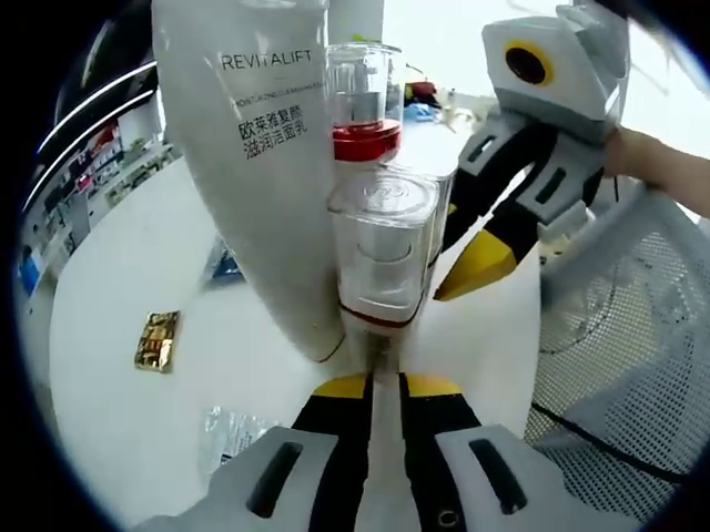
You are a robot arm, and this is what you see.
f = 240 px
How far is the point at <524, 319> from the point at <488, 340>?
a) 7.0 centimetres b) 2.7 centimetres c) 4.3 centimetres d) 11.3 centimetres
c) 4.3 centimetres
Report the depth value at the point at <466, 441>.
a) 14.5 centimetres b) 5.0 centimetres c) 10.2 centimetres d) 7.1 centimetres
b) 5.0 centimetres
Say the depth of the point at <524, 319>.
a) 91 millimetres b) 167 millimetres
b) 167 millimetres
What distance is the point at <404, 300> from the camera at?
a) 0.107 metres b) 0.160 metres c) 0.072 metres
c) 0.072 metres
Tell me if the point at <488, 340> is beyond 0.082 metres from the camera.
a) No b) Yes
b) Yes
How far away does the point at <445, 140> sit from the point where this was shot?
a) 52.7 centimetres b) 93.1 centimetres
a) 52.7 centimetres
